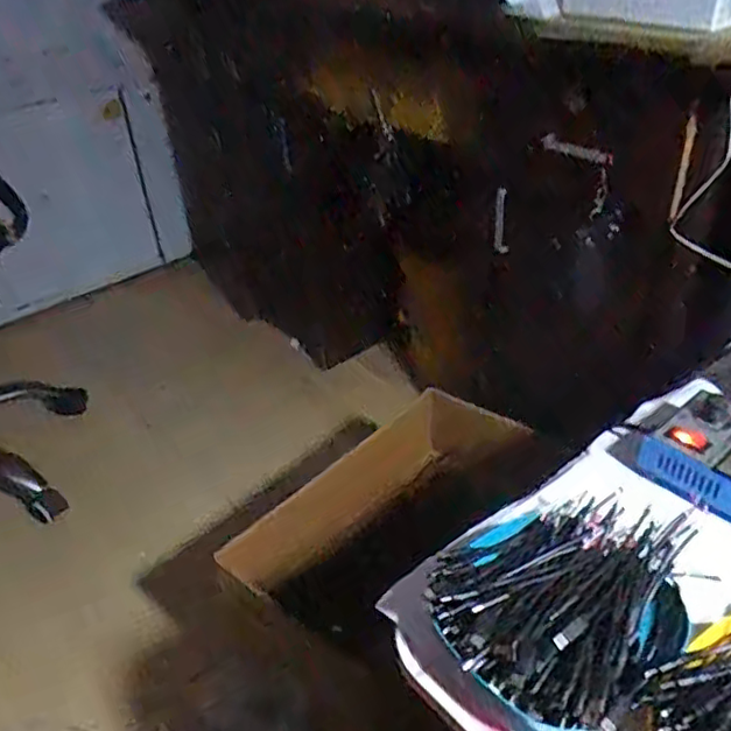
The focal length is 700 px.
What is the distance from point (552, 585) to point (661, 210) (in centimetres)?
60.6

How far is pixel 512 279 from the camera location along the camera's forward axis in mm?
1006

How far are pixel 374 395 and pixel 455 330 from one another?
23.2 cm

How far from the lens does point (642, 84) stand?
0.786 m

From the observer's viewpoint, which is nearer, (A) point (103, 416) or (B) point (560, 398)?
(B) point (560, 398)

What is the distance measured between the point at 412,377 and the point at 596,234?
734mm

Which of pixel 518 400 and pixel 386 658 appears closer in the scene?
pixel 386 658

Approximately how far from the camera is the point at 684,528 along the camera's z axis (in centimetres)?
45.2

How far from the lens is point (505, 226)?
102.5cm

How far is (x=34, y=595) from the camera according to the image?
4.482ft

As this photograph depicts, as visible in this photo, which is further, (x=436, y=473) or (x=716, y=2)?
(x=436, y=473)

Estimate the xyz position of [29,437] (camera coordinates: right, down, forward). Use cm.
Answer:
(-67.6, 14.8, 143.0)

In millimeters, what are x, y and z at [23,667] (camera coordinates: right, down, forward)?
(-657, 583, 1344)

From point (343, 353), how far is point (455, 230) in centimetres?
45.1

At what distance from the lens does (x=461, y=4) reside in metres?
0.769

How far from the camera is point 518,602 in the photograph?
41.7 centimetres

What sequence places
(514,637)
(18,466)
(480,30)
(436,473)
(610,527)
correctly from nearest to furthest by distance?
(514,637) < (610,527) < (480,30) < (436,473) < (18,466)

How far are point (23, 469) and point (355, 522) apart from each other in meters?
0.606

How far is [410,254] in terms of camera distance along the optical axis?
4.273 feet

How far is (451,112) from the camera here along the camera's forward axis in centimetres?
100.6

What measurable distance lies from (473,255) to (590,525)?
92.1 cm

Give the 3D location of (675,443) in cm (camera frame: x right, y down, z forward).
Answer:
(23.8, 6.0, 52.9)

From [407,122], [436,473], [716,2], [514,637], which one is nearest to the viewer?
[514,637]
